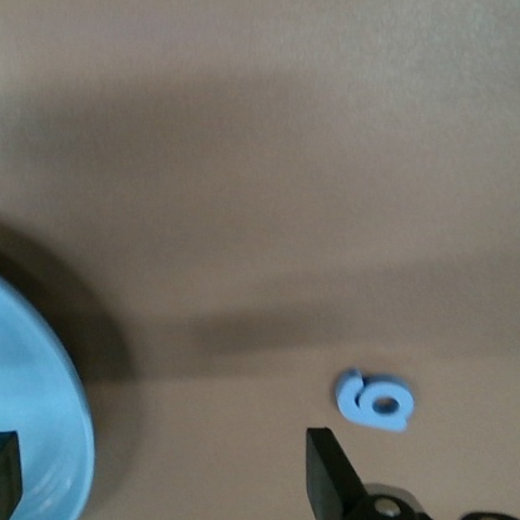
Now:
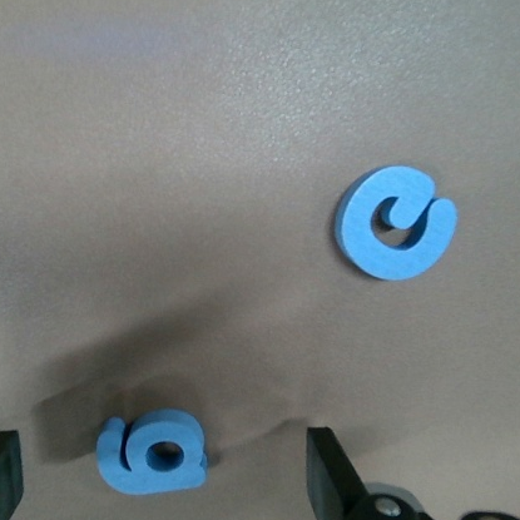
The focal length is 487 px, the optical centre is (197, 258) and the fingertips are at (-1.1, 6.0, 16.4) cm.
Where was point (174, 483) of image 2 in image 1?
[383, 424]
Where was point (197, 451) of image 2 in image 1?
[405, 407]
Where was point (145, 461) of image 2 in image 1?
[371, 406]
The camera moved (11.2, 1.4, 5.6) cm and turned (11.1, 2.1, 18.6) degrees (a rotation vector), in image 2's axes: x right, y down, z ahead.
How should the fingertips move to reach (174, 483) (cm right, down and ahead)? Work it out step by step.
Match in image 1: (383, 424)
Lens distortion: small
Without the rotation = (383, 424) rotated by (-11.1, -2.1, -18.6) degrees = (438, 460)
Disparity in x = 438 − 174 = 264 px
Pixels from centre = 438 − 197 = 241 px
Depth = (focal length × move right − pixels from centre × move ahead) / disparity = (487 × 11.2 − 241 × 5.6) / 264 = (5454.4 − 1349.6) / 264 = 4104.8 / 264 = 15.5 cm
Right of the camera = (x − centre x) × depth / focal length = (174 − 197) × 15.5 / 487 = -0.7 cm
Down from the camera = (y − centre y) × depth / focal length = (483 − 258) × 15.5 / 487 = 7.2 cm
Offset = (right, down, depth) − fingertips = (-0.7, 7.2, 15.5) − (-1.1, 6.0, 16.4) = (0.4, 1.2, -0.9) cm
Would closing now pinch that exact spot? maybe
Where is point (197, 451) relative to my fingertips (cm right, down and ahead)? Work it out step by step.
Match in image 1: (405, 407)
Lens distortion: small
Without the rotation = (405, 407) rotated by (-11.1, -2.1, -18.6) degrees = (451, 435)
Disparity in x = 451 − 197 = 254 px
Pixels from centre = 451 − 197 = 254 px
Depth = (focal length × move right − pixels from centre × move ahead) / disparity = (487 × 11.2 − 254 × 5.6) / 254 = (5454.4 − 1422.4) / 254 = 4032 / 254 = 15.9 cm
Right of the camera = (x − centre x) × depth / focal length = (197 − 197) × 15.9 / 487 = 0.0 cm
Down from the camera = (y − centre y) × depth / focal length = (451 − 258) × 15.9 / 487 = 6.3 cm
Offset = (right, down, depth) − fingertips = (0.0, 6.3, 15.9) − (-1.1, 6.0, 16.4) = (1.1, 0.3, -0.5) cm
Would closing now pinch that exact spot? yes
